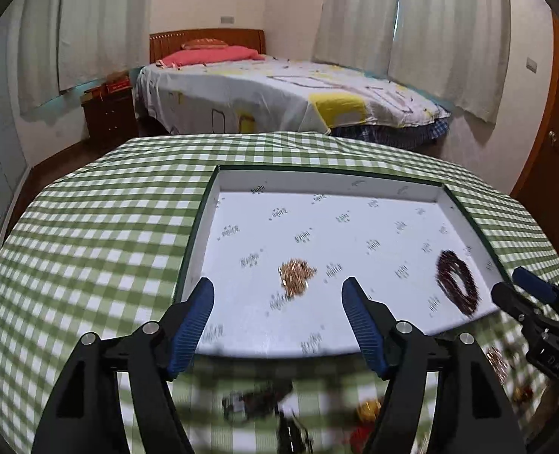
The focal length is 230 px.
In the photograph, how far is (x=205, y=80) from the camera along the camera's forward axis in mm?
741

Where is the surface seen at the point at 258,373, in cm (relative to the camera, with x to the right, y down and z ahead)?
(-1.4, 10.2, 13.7)

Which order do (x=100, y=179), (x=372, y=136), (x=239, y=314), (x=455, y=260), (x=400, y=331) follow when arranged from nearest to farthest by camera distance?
1. (x=400, y=331)
2. (x=239, y=314)
3. (x=455, y=260)
4. (x=100, y=179)
5. (x=372, y=136)

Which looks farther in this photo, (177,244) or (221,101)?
(221,101)

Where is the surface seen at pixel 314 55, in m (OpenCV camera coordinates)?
(0.333, -1.631, 1.738)

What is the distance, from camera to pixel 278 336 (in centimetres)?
15.8

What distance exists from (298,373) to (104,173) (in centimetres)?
40.8

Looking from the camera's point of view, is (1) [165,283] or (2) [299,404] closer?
(2) [299,404]

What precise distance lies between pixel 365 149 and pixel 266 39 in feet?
8.77

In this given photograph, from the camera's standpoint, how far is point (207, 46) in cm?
152.6

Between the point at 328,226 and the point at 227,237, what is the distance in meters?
0.11

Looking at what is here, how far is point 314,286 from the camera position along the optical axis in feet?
0.63

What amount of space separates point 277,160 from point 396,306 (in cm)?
26.3

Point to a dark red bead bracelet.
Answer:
[458,287]

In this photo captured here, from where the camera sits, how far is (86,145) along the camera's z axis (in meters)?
1.54

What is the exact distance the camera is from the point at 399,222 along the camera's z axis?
26.2 cm

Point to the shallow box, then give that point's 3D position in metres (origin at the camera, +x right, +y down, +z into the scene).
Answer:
(391, 186), at (0.154, -0.055, 0.289)

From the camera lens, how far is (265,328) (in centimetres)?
16.2

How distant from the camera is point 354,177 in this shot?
28.0 cm
